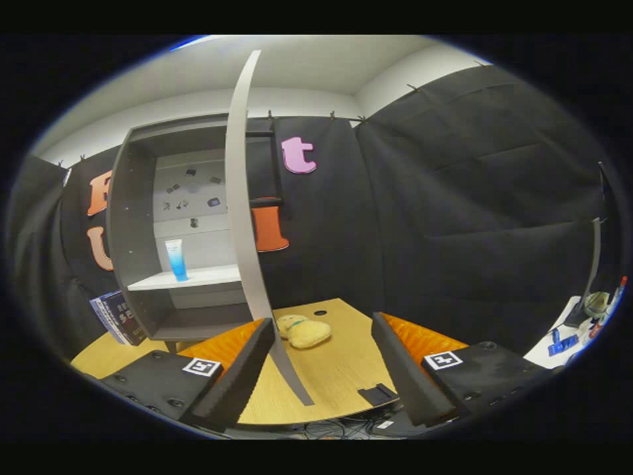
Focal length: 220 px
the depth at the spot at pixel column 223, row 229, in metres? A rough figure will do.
approximately 0.81m
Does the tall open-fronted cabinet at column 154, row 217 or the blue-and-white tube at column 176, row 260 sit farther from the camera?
the tall open-fronted cabinet
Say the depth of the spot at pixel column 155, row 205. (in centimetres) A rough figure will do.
approximately 70cm
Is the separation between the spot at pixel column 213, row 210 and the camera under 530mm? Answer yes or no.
no
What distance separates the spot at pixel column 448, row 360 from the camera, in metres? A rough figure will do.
approximately 0.07m
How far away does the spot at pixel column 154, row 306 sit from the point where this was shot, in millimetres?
approximately 573mm
